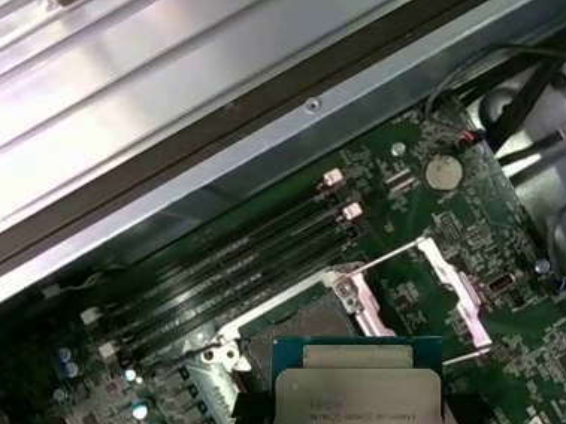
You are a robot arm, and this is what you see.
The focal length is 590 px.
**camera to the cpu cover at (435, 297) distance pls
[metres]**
About 0.319 m.

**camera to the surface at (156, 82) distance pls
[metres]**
About 0.359 m.

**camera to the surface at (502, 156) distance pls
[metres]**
About 0.331 m.

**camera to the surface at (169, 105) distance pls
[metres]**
About 0.358 m.

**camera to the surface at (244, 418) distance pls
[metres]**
About 0.140 m.

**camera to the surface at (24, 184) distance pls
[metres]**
About 0.365 m.

